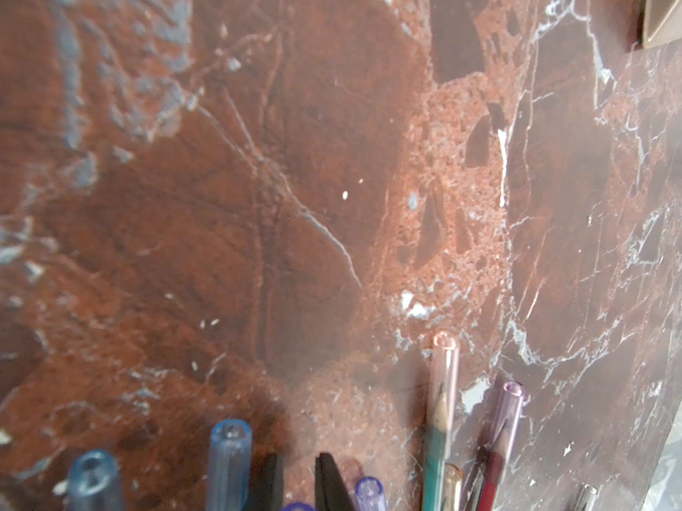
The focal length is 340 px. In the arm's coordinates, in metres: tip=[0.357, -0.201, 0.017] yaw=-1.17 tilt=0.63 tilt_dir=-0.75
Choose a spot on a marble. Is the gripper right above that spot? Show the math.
Marble: pixel (171, 199)
Spot straight below the gripper: (289, 459)
Offset right in the image ~ -0.028 m
Offset up in the image ~ 0.070 m
Image right, in the arm's axes = (cos(yaw), sin(yaw)) = (cos(-1.17), sin(-1.17)) = (0.390, -0.921)
Image up, in the arm's axes = (-sin(yaw), cos(yaw)) = (0.921, 0.390)
Move = offset right * image right + offset up * image up = -0.028 * (0.390, -0.921) + 0.070 * (0.921, 0.390) = (0.054, 0.053) m
New position = tip + move = (0.357, -0.201) + (0.054, 0.053) = (0.411, -0.148) m
Length of the move = sqrt(0.054**2 + 0.053**2) = 0.076 m
Lined up (within 0.02 m)? 0.076 >= 0.02, so no
